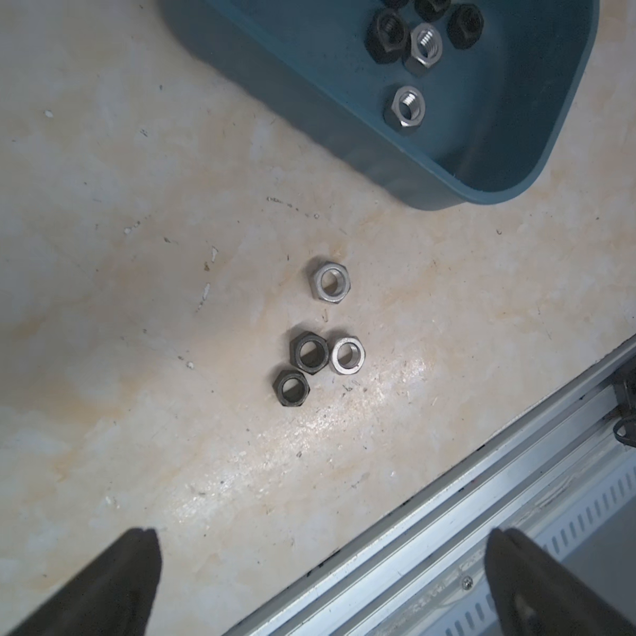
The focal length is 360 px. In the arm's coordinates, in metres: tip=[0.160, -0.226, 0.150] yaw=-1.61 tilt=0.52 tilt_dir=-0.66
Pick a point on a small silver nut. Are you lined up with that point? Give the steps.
Small silver nut: at (425, 36)
Spot straight below the gripper: (243, 410)
Error right in the image ~ 0.118 m
Error up in the image ~ 0.227 m
Image right, in the arm's axes = (cos(yaw), sin(yaw)) = (cos(-1.61), sin(-1.61)) = (-0.039, -0.999)
Image up, in the arm's axes = (-sin(yaw), cos(yaw)) = (0.999, -0.039)
Move = error right * image right + error up * image up = 0.118 * (-0.039, -0.999) + 0.227 * (0.999, -0.039) = (0.222, -0.127) m
Target = tip + move = (0.160, -0.226) + (0.222, -0.127) = (0.382, -0.353) m
Length of the move = sqrt(0.222**2 + (-0.127)**2) = 0.256 m
Lined up (within 0.02 m)? 0.256 >= 0.02, so no
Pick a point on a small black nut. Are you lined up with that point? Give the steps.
Small black nut: at (386, 43)
Spot straight below the gripper: (243, 410)
Error right in the image ~ 0.088 m
Error up in the image ~ 0.215 m
Image right, in the arm's axes = (cos(yaw), sin(yaw)) = (cos(-1.61), sin(-1.61)) = (-0.039, -0.999)
Image up, in the arm's axes = (-sin(yaw), cos(yaw)) = (0.999, -0.039)
Move = error right * image right + error up * image up = 0.088 * (-0.039, -0.999) + 0.215 * (0.999, -0.039) = (0.211, -0.096) m
Target = tip + move = (0.160, -0.226) + (0.211, -0.096) = (0.371, -0.322) m
Length of the move = sqrt(0.211**2 + (-0.096)**2) = 0.232 m
Lined up (within 0.02 m)? 0.232 >= 0.02, so no
